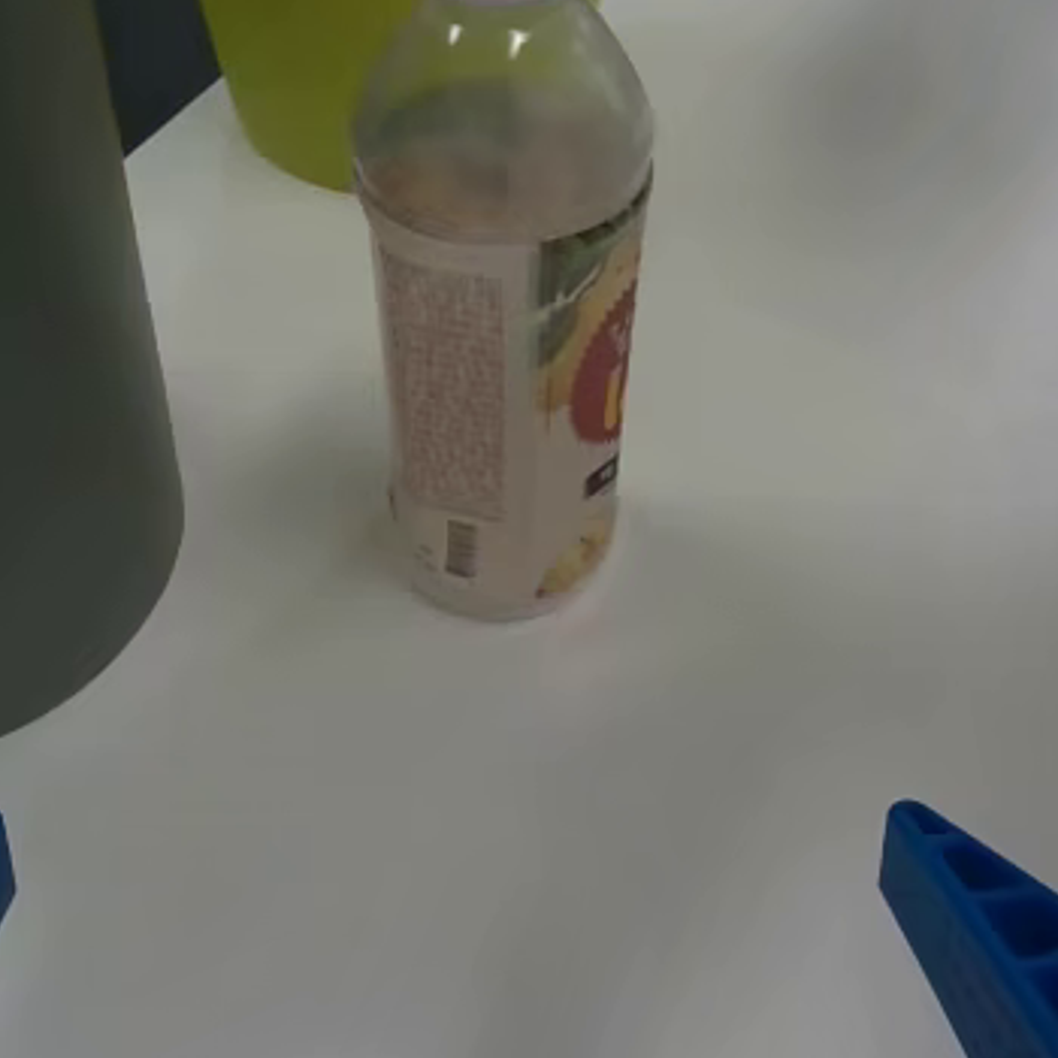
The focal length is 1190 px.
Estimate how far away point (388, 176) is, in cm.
24.9
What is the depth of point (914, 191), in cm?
48.3
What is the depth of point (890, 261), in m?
0.457
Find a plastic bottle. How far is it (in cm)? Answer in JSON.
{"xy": [503, 225], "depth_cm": 24.7}
